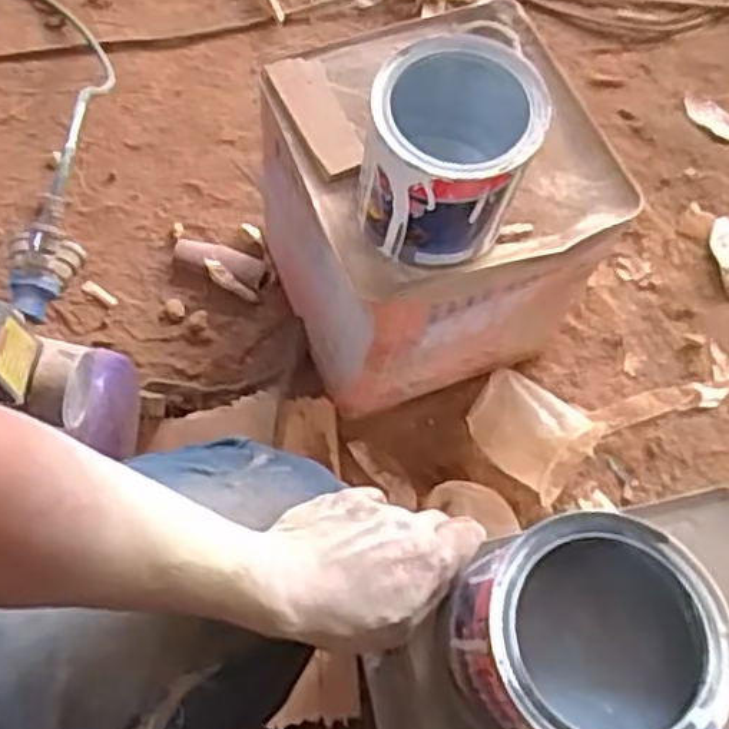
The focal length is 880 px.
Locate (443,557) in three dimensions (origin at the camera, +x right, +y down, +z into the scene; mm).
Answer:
(40, 107, 517)

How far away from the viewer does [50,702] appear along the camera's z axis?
1.496ft

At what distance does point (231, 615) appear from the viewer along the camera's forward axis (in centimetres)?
45.4

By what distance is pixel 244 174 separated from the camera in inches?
38.63

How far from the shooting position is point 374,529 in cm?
51.9

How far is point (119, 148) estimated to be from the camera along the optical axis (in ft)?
3.160

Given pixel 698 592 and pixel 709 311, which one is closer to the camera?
pixel 698 592

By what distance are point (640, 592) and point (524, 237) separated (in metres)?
0.291

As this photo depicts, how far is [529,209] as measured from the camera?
2.232ft

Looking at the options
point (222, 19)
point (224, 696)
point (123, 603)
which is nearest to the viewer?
point (123, 603)

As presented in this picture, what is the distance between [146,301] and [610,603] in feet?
1.920

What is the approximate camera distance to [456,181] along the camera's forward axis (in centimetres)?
53.9

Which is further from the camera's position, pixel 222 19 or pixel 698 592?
pixel 222 19

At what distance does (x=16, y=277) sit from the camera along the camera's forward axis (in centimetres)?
58.7

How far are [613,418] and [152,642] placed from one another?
530 millimetres

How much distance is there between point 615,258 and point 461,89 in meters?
0.430

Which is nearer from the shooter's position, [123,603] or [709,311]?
[123,603]

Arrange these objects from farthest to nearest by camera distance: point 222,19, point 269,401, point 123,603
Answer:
point 222,19
point 269,401
point 123,603

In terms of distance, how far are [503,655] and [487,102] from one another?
34.6 cm

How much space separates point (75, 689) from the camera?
463 millimetres

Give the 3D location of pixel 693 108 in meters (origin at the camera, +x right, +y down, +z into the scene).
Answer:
(0.370, -0.299, 1.042)

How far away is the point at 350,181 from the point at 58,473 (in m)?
0.374

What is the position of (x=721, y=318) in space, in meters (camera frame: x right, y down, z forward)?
(0.349, -0.051, 0.934)
